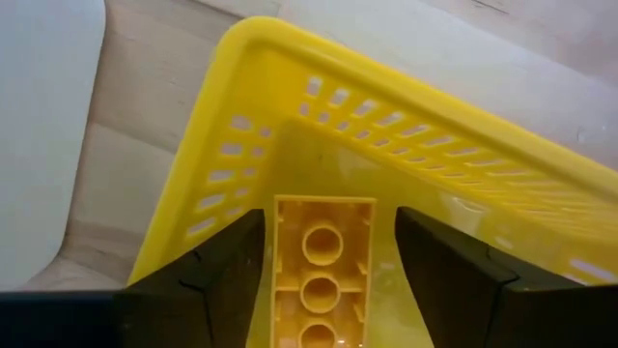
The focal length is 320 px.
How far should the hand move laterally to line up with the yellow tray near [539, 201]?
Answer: 64 millimeters to the right.
